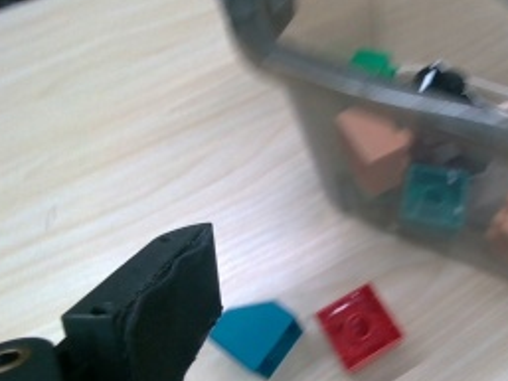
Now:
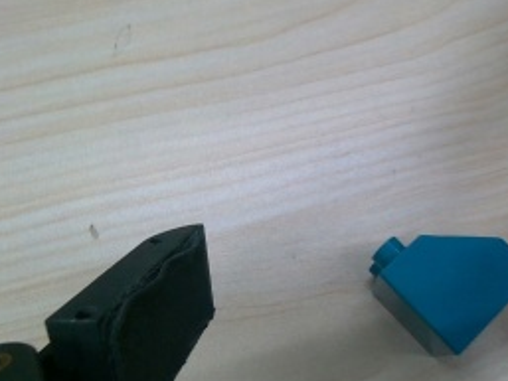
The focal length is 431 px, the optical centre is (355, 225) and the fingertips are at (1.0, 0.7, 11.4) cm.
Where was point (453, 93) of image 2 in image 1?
[269, 207]
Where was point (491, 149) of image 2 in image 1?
[295, 238]
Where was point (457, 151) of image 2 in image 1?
[274, 244]
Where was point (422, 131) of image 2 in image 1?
[249, 237]
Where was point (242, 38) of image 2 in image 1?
[129, 200]
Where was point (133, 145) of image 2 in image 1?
[63, 287]
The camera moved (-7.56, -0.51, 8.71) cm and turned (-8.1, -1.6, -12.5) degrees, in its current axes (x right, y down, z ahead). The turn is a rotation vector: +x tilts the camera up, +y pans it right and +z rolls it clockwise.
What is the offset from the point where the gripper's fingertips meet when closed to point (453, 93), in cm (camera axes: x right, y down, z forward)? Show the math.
Same point in image 1: (269, 207)
Lens distortion: small
Corrected for the turn = (269, 207) rotated by (8.1, 1.6, 12.5) degrees = (293, 129)
Disparity in x = 293 - 453 = -160 px
Pixels from centre = 293 - 355 = -62 px
Depth = (focal length * move right - pixels from centre * move ahead) / disparity = (431 * (-7.56) - (-62) * 8.71) / (-160) = (-3258.36 - (-540.02)) / (-160) = -2718.34 / (-160) = 17.0 cm
Right of the camera = (x - centre x) * depth / focal length = (453 - 355) * 17.0 / 431 = 3.9 cm
Down from the camera = (y - centre y) * depth / focal length = (93 - 225) * 17.0 / 431 = -5.2 cm
Offset = (right, down, depth) - fingertips = (3.9, -5.2, 17.0) - (1.0, 0.7, 11.4) = (2.9, -5.9, 5.6) cm
Would the fingertips close on that exact spot? no
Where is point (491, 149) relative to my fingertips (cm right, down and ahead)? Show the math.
Same point in image 1: (295, 238)
Lens distortion: small
Corrected for the turn = (295, 238) rotated by (8.1, 1.6, 12.5) degrees = (312, 165)
Disparity in x = 312 - 491 = -179 px
Pixels from centre = 312 - 355 = -43 px
Depth = (focal length * move right - pixels from centre * move ahead) / disparity = (431 * (-7.56) - (-43) * 8.71) / (-179) = (-3258.36 - (-374.53)) / (-179) = -2883.83 / (-179) = 16.1 cm
Right of the camera = (x - centre x) * depth / focal length = (491 - 355) * 16.1 / 431 = 5.1 cm
Down from the camera = (y - centre y) * depth / focal length = (149 - 225) * 16.1 / 431 = -2.8 cm
Offset = (right, down, depth) - fingertips = (5.1, -2.8, 16.1) - (1.0, 0.7, 11.4) = (4.1, -3.5, 4.7) cm
Would the fingertips close on that exact spot? no
